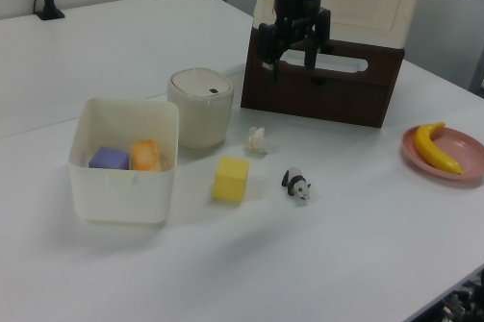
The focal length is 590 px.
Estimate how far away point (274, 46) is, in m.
0.980
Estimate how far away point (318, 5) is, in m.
0.936
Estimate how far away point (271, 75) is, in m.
0.989
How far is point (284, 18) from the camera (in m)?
0.943
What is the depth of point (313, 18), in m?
0.981
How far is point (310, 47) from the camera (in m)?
1.031
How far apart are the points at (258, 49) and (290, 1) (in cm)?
9.3
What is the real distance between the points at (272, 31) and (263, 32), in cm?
1.9
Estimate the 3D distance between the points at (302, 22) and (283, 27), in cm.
4.2
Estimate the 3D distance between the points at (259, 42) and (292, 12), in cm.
7.3
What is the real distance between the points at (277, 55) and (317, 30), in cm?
11.1
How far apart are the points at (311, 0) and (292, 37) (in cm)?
6.9
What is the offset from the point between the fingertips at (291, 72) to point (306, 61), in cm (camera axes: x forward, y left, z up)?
2.4, -3.1, 2.1
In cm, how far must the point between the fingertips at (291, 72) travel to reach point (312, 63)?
4.5
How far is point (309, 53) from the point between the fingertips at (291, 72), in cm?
5.0
